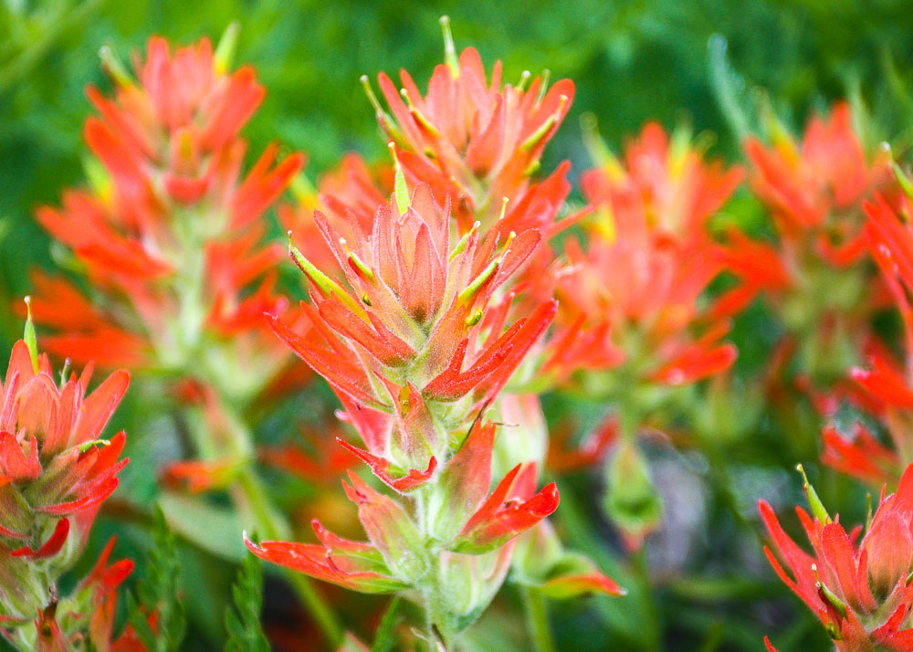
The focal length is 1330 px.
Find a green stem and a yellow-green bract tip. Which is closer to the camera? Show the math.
Green stem: at (274, 524), depth ≈ 31.7 cm
Yellow-green bract tip: at (30, 334), depth ≈ 22.5 cm
Depths: 22.5 < 31.7
Closer: yellow-green bract tip
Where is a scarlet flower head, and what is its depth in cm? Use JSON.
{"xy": [170, 224], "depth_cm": 29.9}
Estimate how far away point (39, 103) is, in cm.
37.4
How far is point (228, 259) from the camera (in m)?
0.300
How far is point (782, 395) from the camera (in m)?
0.347
